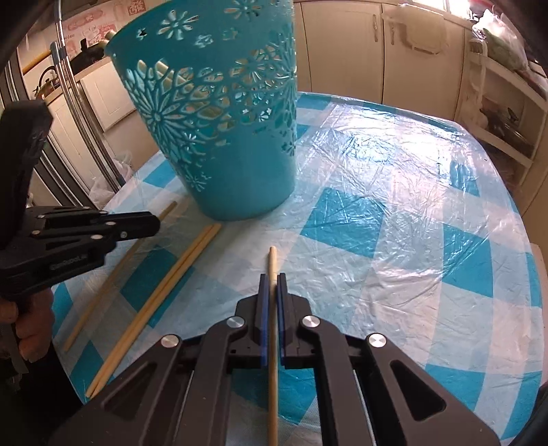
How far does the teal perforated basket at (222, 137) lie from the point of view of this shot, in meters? about 0.106m
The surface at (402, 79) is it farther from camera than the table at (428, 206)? yes
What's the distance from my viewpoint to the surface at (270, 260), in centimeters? about 14.0cm
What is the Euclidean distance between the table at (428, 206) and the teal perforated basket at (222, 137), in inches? about 6.7in
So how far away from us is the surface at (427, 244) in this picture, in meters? about 0.127m
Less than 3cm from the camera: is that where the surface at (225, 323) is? no
